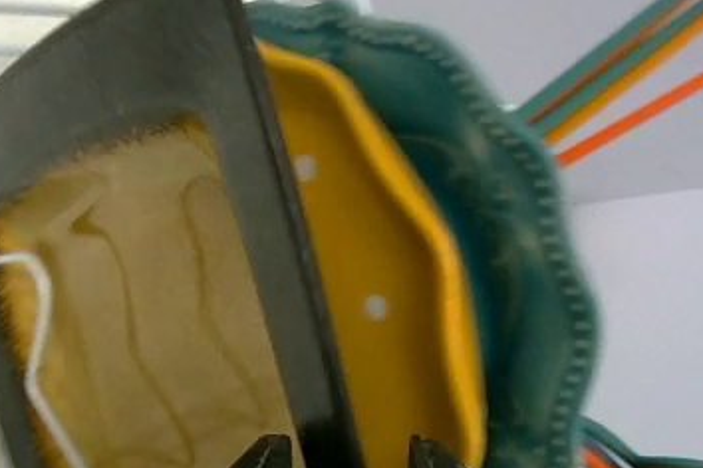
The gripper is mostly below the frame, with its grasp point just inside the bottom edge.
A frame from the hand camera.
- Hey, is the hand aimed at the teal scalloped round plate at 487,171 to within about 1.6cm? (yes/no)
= No.
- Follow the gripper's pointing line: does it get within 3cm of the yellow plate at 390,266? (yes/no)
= Yes.
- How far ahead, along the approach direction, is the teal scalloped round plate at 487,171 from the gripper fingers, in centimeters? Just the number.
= 8.6
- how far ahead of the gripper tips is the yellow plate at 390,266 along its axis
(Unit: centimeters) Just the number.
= 6.1
